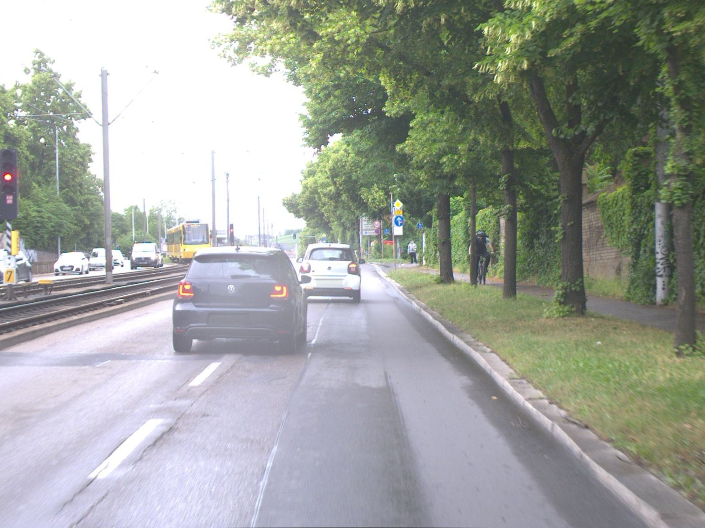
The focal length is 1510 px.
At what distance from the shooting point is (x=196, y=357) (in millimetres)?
18925

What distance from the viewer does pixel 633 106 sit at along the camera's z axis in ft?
73.7

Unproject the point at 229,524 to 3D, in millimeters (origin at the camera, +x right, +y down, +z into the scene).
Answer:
(-644, 1357, 7894)

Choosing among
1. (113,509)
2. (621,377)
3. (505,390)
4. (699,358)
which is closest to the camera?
(113,509)

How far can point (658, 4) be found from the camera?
16.1m

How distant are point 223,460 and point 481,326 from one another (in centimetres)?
1395

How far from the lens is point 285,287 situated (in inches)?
758

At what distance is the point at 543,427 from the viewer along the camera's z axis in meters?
12.3

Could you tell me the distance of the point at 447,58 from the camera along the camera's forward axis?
101 feet

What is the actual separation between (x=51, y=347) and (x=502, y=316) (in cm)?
837

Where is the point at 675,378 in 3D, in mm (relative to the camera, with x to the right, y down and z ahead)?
(2958, 1042, 13843)

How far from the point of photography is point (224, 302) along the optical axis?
19.3 metres

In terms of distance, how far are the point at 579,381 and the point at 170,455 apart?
473cm

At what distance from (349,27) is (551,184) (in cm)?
1882

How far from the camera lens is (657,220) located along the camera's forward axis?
1248 inches

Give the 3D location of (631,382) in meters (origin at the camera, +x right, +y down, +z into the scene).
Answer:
(2.43, 1.02, 13.16)

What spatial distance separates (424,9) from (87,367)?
9.87m

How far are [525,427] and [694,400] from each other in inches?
53.5

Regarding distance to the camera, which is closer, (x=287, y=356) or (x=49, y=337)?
(x=287, y=356)

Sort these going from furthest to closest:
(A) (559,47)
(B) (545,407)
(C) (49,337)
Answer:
1. (C) (49,337)
2. (A) (559,47)
3. (B) (545,407)

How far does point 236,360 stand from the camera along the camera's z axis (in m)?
18.2

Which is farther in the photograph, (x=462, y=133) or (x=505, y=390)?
(x=462, y=133)

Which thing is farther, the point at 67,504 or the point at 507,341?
the point at 507,341
